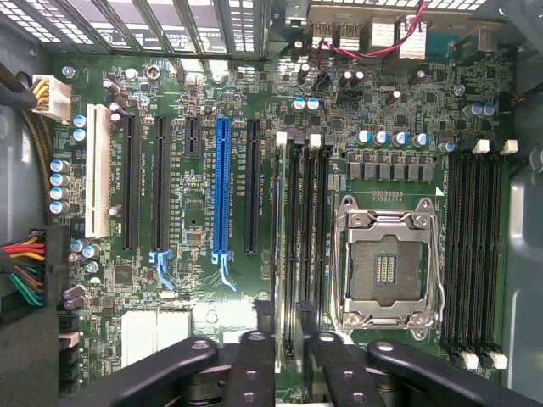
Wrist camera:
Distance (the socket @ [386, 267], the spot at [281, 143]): 114 millimeters.
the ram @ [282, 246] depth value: 231 millimeters.
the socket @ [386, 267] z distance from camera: 235 millimeters.
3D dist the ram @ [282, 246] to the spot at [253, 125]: 84 millimeters.
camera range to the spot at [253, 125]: 222 millimeters.
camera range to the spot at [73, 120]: 217 millimeters.
